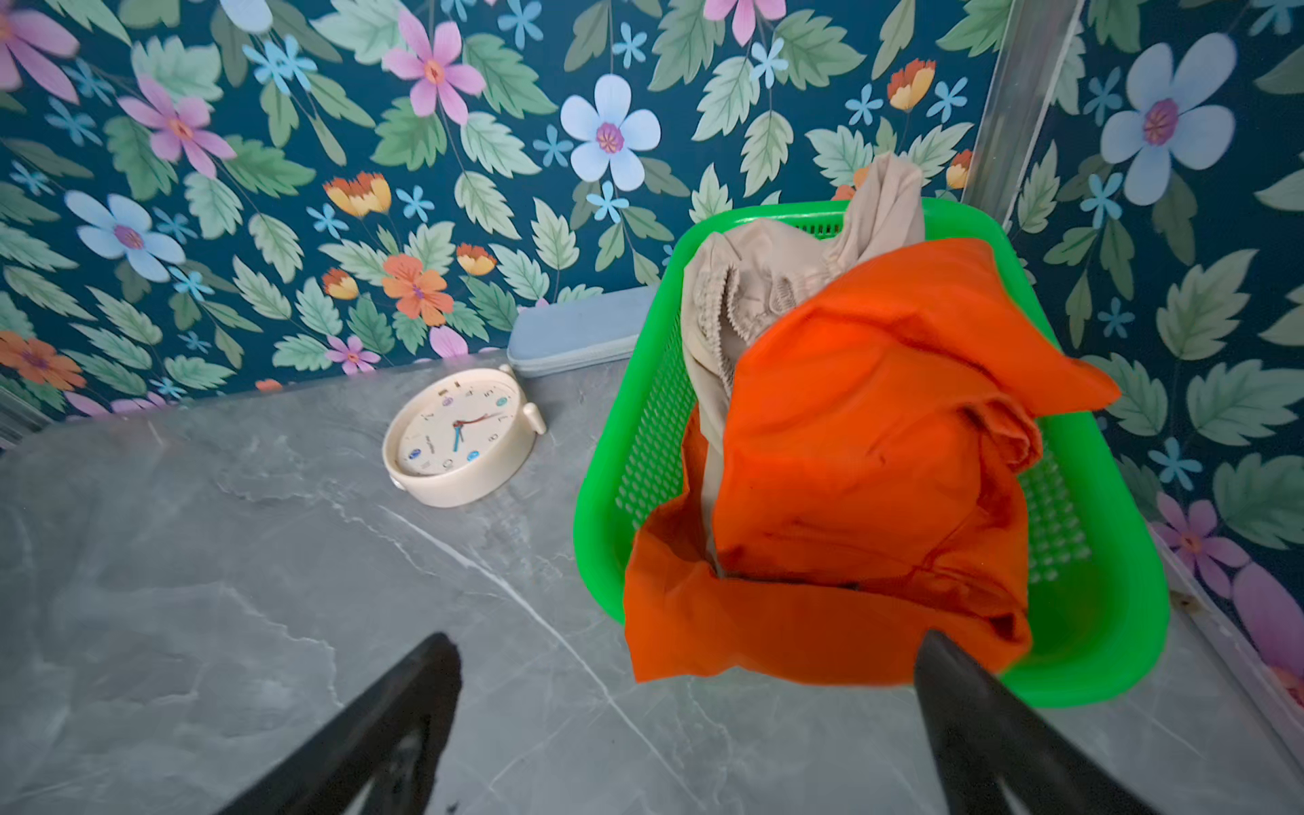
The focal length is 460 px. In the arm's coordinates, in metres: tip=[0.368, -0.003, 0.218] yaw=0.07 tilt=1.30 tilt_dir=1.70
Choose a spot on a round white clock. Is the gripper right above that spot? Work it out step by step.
Round white clock: pixel (459, 437)
Spot straight below the gripper: (752, 810)
Offset right in the picture ≈ -0.225 m
Offset up in the picture ≈ 0.236 m
Picture right, in the arm's axes = (cos(yaw), sin(yaw)) = (cos(0.07), sin(0.07)) = (0.998, 0.070)
Picture up, in the arm's axes = (-sin(yaw), cos(yaw)) = (-0.070, 0.998)
Move = offset right * picture right + offset up * picture up = -0.225 * (0.998, 0.070) + 0.236 * (-0.070, 0.998) = (-0.241, 0.220) m
Target = tip + move = (0.368, -0.003) + (-0.241, 0.220) = (0.127, 0.217) m
Length of the move = sqrt((-0.241)^2 + 0.220^2) = 0.326 m
Lined up (within 0.02 m)? 0.326 >= 0.02, so no
